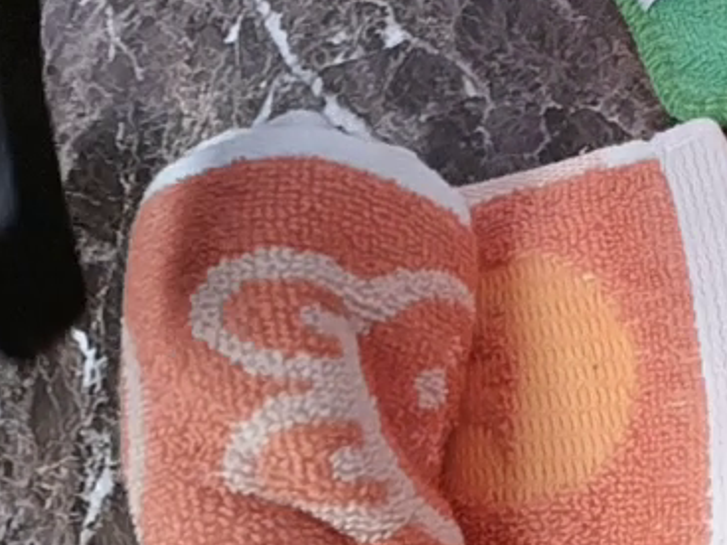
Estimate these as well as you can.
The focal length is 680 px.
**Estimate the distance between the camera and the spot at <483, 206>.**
12.0 cm

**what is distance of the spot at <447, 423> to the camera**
10.0 cm

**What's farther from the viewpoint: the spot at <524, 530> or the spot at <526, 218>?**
the spot at <526, 218>

